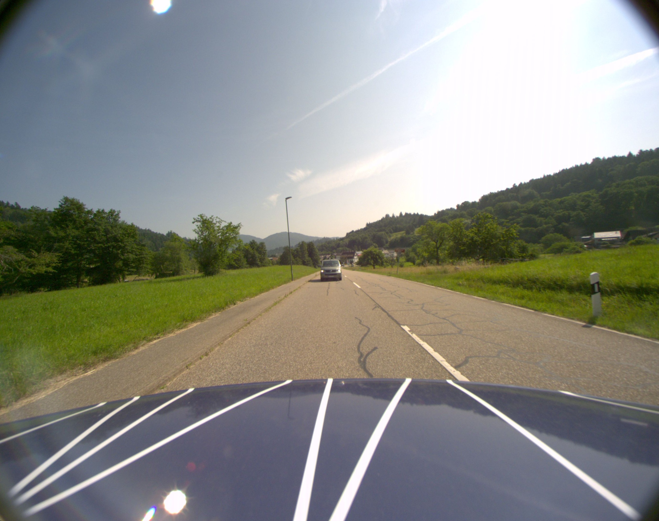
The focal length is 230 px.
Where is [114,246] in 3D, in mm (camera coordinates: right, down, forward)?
(-42495, -3207, 45500)

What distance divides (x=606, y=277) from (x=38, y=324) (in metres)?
17.3

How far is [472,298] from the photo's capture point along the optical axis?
30.4 ft

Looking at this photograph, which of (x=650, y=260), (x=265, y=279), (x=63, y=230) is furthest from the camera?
(x=63, y=230)

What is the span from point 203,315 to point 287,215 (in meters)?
15.4

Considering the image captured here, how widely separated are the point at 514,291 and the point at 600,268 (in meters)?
2.78

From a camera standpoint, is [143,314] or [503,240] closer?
[143,314]

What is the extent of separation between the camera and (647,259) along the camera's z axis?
886 centimetres

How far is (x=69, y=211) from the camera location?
40334 millimetres

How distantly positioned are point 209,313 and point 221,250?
54.5 ft

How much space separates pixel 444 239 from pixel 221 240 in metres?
38.5

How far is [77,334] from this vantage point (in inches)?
209

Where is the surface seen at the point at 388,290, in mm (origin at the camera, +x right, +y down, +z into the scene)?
(3136, 1468, 12589)

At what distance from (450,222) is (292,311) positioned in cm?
4614

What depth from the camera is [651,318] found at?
16.6 ft

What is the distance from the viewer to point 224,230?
2392 centimetres

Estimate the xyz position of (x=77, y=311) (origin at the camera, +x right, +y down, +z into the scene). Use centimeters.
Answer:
(-922, 177, 844)

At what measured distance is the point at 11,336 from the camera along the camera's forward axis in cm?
581

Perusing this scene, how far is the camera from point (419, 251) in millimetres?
52342

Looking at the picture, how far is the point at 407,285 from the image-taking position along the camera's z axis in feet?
48.0

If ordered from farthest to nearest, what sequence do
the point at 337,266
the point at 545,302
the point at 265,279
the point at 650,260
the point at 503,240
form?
the point at 503,240 > the point at 337,266 > the point at 265,279 > the point at 650,260 > the point at 545,302

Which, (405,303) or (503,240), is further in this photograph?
(503,240)
